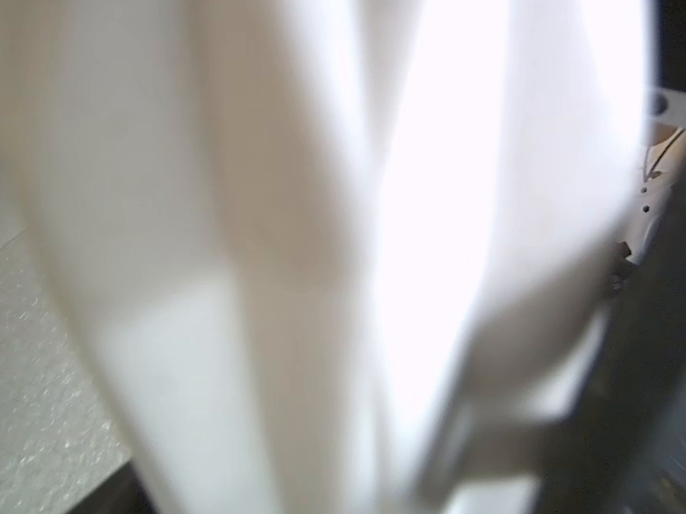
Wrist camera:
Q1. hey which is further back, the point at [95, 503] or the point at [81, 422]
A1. the point at [81, 422]

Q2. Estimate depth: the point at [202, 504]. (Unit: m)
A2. roughly 0.077 meters

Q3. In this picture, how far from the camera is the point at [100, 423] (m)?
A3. roughly 0.288 meters

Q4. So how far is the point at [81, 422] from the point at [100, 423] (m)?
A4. roughly 0.011 meters

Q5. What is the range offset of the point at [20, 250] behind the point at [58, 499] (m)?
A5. roughly 0.045 meters

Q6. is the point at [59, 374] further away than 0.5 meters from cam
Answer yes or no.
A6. no

